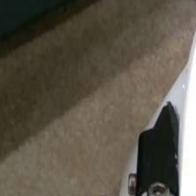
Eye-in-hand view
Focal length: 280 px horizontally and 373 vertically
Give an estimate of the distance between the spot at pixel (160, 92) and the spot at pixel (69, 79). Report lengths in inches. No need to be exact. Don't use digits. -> Six inches.
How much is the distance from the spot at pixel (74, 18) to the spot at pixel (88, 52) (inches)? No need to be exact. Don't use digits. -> Three inches.
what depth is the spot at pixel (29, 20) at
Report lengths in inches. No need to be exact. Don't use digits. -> Twelve inches.
